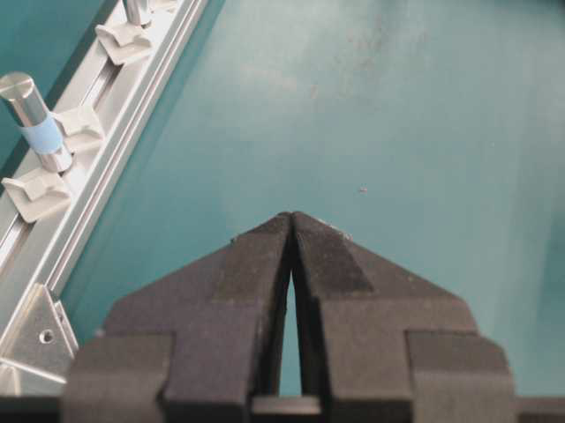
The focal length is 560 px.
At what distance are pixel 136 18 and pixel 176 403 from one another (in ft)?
0.74

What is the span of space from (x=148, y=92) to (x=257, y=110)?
54 mm

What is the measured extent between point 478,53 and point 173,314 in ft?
0.92

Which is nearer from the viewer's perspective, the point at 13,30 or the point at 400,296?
the point at 400,296

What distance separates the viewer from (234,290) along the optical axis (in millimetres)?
87

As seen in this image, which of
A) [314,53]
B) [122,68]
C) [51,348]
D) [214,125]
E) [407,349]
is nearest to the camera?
[407,349]

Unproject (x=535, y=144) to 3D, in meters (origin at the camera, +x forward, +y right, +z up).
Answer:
(0.284, 0.134, 0.032)

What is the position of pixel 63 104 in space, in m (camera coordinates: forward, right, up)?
(0.241, -0.090, 0.045)

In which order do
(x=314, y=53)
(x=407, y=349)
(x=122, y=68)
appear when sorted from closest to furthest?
1. (x=407, y=349)
2. (x=122, y=68)
3. (x=314, y=53)

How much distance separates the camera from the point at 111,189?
253 mm

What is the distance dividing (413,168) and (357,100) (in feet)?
0.15

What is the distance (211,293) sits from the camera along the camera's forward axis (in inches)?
3.35

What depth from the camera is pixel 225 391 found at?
0.07m

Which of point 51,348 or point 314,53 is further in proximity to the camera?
point 314,53

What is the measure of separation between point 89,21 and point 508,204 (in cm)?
23.5

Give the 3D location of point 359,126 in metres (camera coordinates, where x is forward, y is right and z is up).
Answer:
(0.282, 0.044, 0.041)

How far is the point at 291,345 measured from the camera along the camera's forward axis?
0.759 feet

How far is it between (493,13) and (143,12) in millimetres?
198

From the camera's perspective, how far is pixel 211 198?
25.9 cm

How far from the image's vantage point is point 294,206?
0.26m

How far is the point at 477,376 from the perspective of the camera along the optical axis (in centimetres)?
6.6

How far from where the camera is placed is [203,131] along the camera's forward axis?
27.5cm

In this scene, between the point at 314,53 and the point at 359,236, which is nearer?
the point at 359,236
